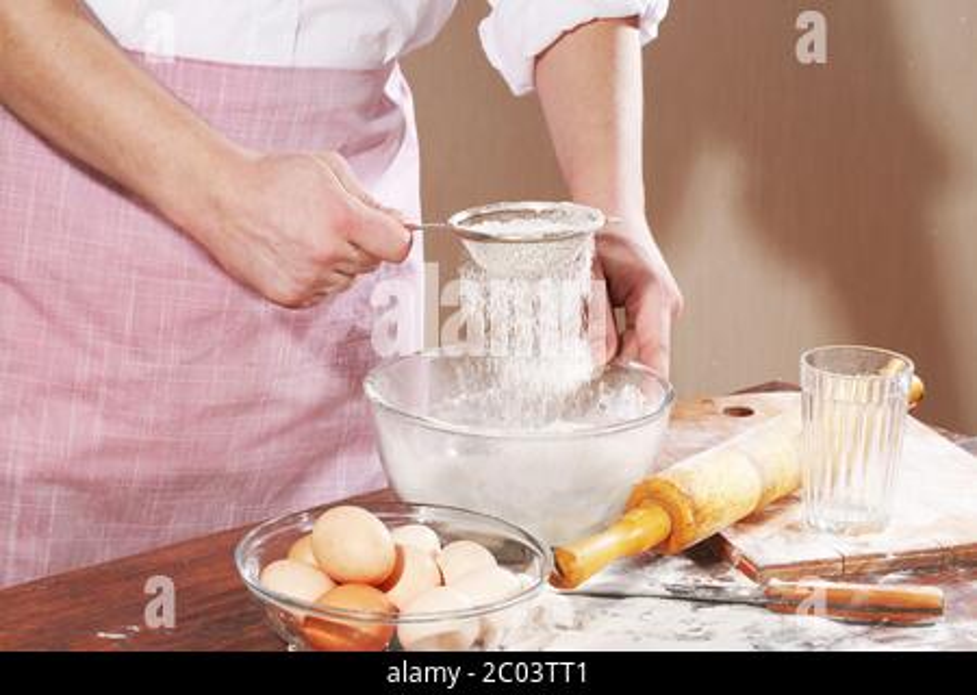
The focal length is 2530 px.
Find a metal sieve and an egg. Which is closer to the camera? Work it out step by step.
Metal sieve: at (526, 235), depth ≈ 168.0 cm
Egg: at (350, 628), depth ≈ 147.1 cm
Comparison: 147.1 < 168.0
Closer: egg
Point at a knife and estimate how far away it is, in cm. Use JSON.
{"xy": [804, 598], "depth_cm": 158.8}
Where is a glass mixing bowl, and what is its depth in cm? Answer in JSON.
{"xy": [513, 455], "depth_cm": 162.8}
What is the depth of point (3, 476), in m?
1.928
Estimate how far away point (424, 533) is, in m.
1.579
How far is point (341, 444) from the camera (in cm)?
199.8
